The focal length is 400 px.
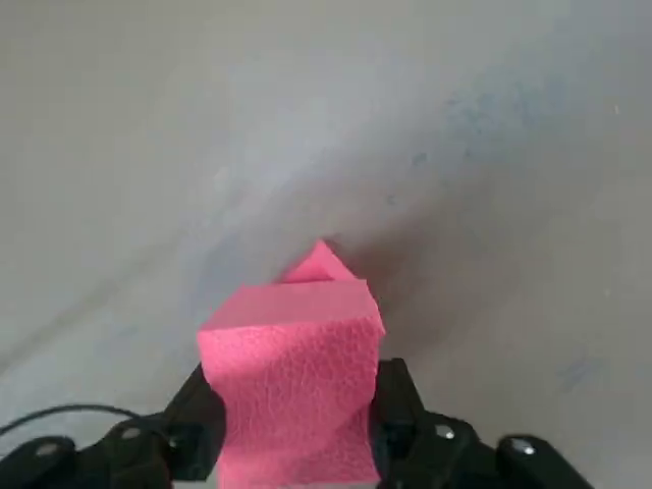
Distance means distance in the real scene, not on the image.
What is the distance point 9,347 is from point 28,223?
0.301ft

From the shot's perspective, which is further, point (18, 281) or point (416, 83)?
point (18, 281)

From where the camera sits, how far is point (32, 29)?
0.244 m

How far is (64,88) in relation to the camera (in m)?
0.249

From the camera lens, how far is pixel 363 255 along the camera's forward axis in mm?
264

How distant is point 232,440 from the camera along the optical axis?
0.122m

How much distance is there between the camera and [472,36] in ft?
0.793

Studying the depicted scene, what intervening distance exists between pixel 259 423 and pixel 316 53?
0.705 ft

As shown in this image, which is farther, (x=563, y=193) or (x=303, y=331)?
(x=563, y=193)

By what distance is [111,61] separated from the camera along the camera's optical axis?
246mm

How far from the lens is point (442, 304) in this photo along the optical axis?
269 millimetres

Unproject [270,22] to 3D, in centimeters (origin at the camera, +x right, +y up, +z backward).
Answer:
(-3.6, 13.9, -24.1)

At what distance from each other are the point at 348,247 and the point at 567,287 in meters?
0.152

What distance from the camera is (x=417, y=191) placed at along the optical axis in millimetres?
257

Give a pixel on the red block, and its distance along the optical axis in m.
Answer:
[294, 382], 0.118 m

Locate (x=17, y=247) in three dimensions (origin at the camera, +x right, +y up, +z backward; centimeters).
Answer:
(-21.2, 0.1, -26.5)
